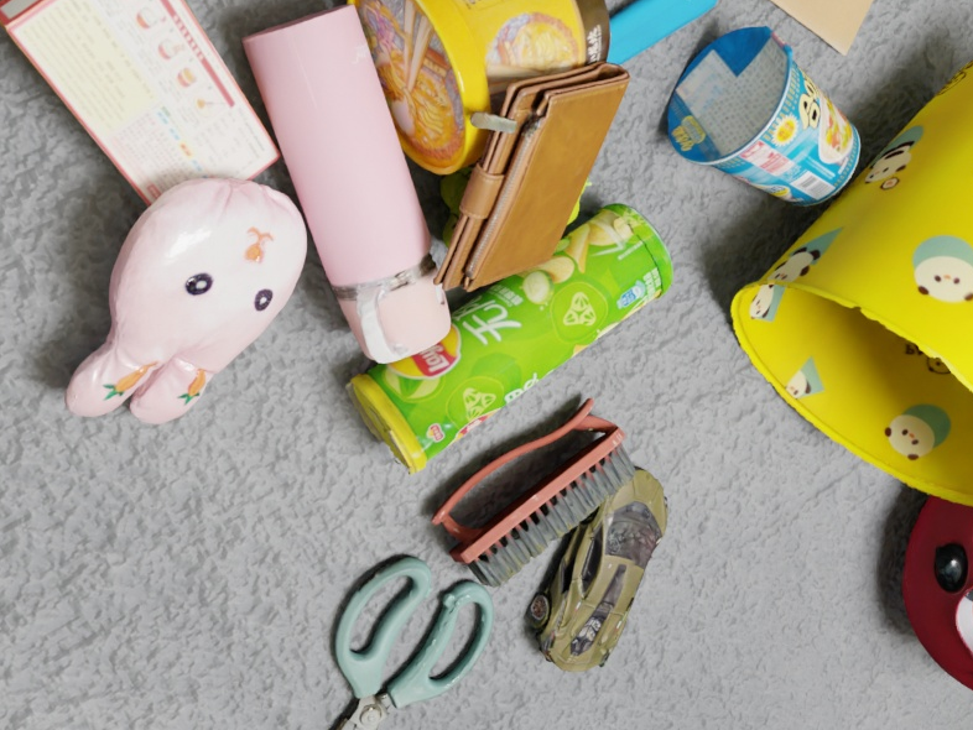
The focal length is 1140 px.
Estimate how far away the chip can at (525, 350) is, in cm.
72.9
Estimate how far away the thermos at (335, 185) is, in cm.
64.3
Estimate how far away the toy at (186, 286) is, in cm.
62.7
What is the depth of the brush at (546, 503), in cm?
77.9
